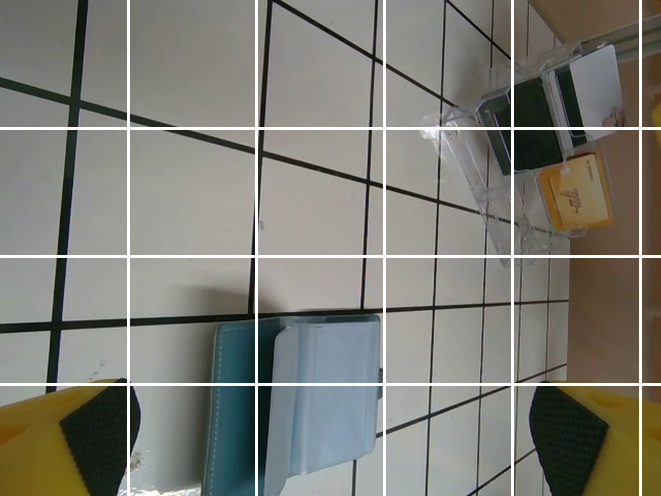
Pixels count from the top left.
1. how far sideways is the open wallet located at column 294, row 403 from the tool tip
0.023m left.
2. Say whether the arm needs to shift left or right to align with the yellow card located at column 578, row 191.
Looks like right.
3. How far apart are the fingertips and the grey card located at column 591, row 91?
I estimate 0.423m.
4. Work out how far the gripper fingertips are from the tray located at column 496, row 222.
That's about 0.426m.
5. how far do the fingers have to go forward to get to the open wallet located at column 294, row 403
It's 0.116m.
